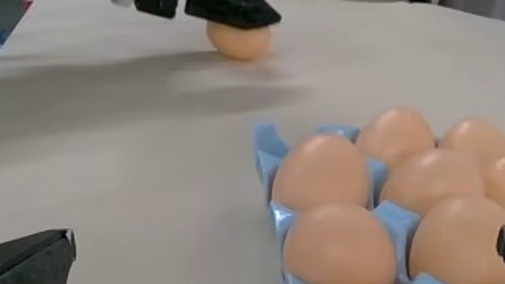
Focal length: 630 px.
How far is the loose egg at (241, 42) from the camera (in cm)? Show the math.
Real size ≈ 4.9 cm
Edges: (209, 39), (271, 46)
Size in the image = √((271 − 209)² + (46 − 39)²) = 62 px
Distance from the camera = focal length × real size / size in the image = 630 × 4.9 / 62 = 49.8 cm
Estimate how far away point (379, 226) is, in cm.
25.2
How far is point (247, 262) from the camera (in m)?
0.30
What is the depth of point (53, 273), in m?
0.09
